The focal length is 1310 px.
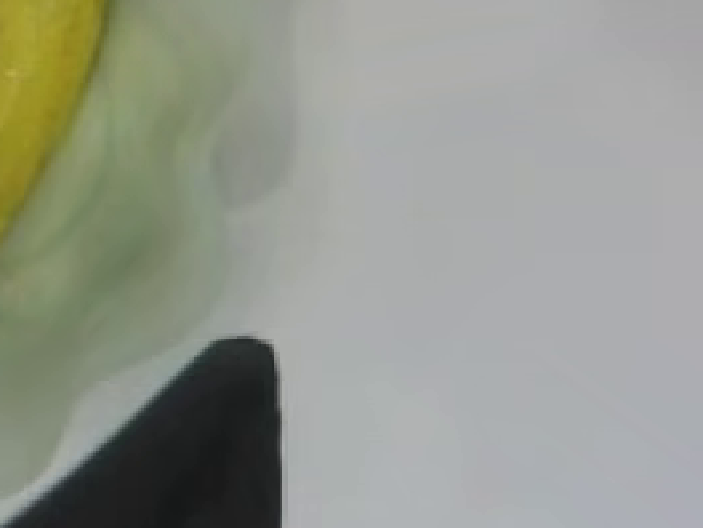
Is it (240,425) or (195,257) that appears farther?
(195,257)

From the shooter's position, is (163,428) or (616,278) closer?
(163,428)

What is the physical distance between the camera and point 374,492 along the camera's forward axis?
409 mm

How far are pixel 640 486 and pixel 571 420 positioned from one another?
2.7 centimetres

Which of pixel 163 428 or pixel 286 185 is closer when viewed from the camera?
pixel 163 428

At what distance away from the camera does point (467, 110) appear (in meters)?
0.398

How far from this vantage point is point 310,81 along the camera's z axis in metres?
0.412

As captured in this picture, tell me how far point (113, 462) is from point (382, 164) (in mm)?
310

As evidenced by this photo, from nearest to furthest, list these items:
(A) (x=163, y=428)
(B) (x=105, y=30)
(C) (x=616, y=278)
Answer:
(A) (x=163, y=428) < (C) (x=616, y=278) < (B) (x=105, y=30)

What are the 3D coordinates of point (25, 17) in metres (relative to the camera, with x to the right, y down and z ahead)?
(-0.093, -0.071, 0.389)

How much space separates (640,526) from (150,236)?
0.568 ft

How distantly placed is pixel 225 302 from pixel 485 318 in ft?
0.268

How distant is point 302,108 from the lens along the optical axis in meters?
0.413

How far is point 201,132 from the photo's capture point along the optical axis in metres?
0.418

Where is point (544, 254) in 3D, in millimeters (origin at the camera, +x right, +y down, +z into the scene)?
(58, -2, 393)

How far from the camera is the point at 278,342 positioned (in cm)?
41.7

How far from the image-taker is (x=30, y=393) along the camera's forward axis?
41.7cm

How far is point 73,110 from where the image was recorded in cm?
41.9

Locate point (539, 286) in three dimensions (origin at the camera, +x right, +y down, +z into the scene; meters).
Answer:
(0.056, 0.007, 0.394)

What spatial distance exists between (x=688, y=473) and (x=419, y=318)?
0.091 m

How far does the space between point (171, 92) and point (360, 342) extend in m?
0.098

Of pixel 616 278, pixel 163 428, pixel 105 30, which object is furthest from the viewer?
pixel 105 30

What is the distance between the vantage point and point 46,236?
433 millimetres
